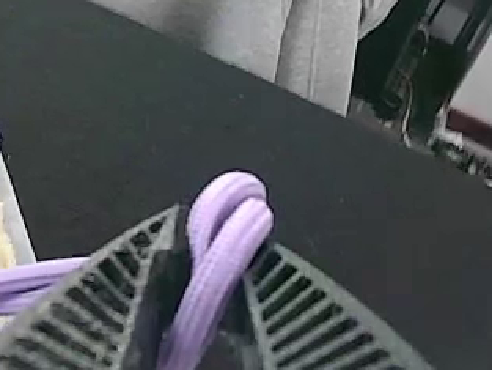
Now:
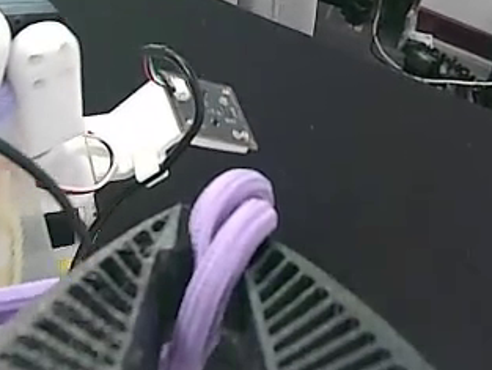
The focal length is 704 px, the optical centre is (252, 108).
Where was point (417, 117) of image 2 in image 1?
[446, 198]
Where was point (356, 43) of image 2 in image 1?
[385, 133]
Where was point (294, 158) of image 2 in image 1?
[324, 228]
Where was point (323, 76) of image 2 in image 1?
[354, 152]
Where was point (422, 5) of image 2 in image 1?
[451, 105]
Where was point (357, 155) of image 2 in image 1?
[386, 229]
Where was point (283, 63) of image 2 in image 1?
[316, 138]
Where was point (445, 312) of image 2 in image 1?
out of view
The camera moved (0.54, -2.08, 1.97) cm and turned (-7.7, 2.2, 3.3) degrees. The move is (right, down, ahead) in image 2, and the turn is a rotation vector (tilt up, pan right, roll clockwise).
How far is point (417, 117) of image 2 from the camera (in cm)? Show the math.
In image 1: (446, 198)
Lens distortion: small
Without the rotation = (446, 198) rotated by (7.7, -2.2, -3.3) degrees = (418, 92)
Disparity in y = 92 - 117 = -25 px
Pixels from centre = 92 - 108 = -16 px
Depth = (focal length * move down - pixels from centre * move ahead) / disparity = (704 * (-2.08) - (-16) * 1.97) / (-25) = (-1464.32 - (-31.52)) / (-25) = -1432.8 / (-25) = 57.3 cm
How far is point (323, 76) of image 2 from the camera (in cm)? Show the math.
In image 1: (354, 152)
Lens distortion: small
Without the rotation = (354, 152) rotated by (7.7, -2.2, -3.3) degrees = (326, 52)
Disparity in y = 52 - 76 = -24 px
Pixels from centre = 52 - 108 = -56 px
Depth = (focal length * move down - pixels from centre * move ahead) / disparity = (704 * (-2.08) - (-56) * 1.97) / (-24) = (-1464.32 - (-110.32)) / (-24) = -1354 / (-24) = 56.4 cm
